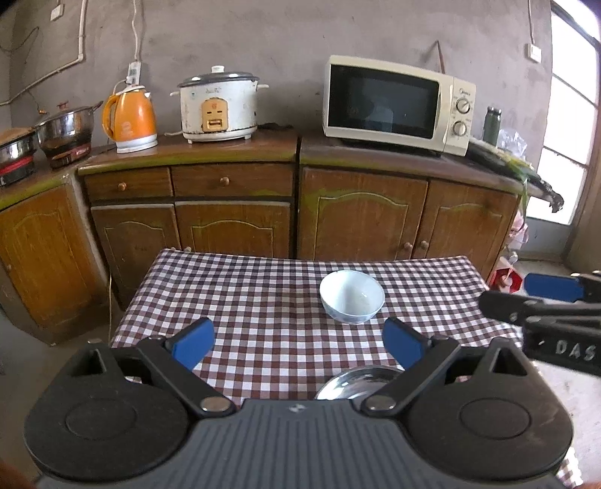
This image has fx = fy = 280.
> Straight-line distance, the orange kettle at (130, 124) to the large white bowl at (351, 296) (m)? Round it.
0.89 meters
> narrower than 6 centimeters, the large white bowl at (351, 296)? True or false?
false
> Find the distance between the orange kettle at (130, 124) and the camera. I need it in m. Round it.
0.75 meters
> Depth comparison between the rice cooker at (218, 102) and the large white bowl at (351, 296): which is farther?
the rice cooker
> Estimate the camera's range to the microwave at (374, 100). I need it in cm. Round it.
69 centimeters
